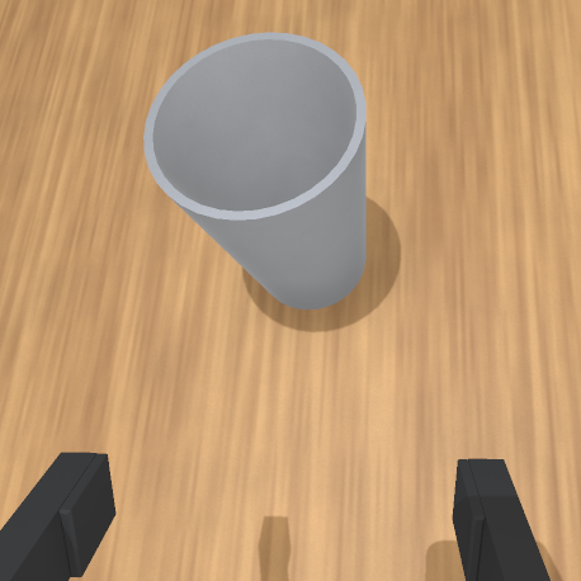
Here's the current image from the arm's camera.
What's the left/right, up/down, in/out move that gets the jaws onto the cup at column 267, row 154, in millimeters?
21 millimetres left / 46 millimetres up / 152 millimetres forward.
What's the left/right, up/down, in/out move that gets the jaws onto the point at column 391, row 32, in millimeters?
33 millimetres right / 96 millimetres up / 255 millimetres forward.
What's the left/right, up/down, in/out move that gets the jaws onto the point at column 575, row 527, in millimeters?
95 millimetres right / 81 millimetres down / 84 millimetres forward.
